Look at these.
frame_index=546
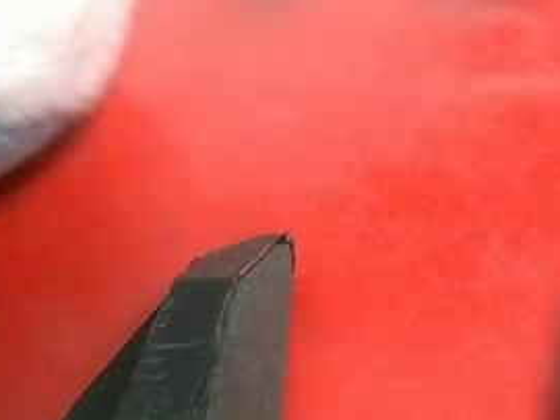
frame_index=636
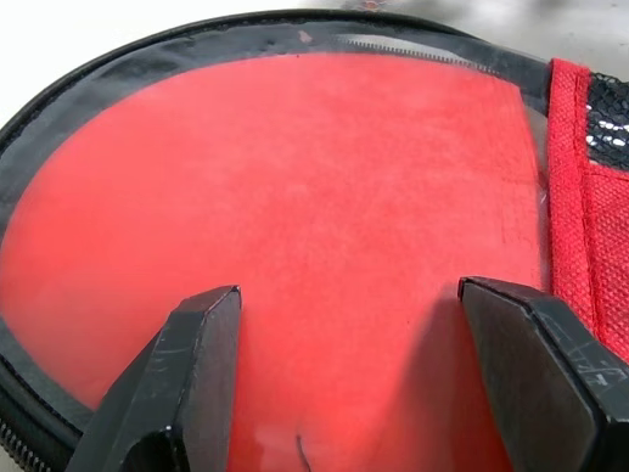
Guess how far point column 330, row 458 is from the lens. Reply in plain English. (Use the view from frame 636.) In camera coordinates, point column 330, row 458 has a depth of 88 millimeters.
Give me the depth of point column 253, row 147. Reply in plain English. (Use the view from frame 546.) By my estimate, point column 253, row 147 is 132 millimeters from the camera.
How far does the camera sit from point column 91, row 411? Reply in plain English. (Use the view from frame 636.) The camera depth at point column 91, row 411 is 91 millimeters.
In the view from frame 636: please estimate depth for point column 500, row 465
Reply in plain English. By my estimate, point column 500, row 465 is 88 millimeters from the camera.
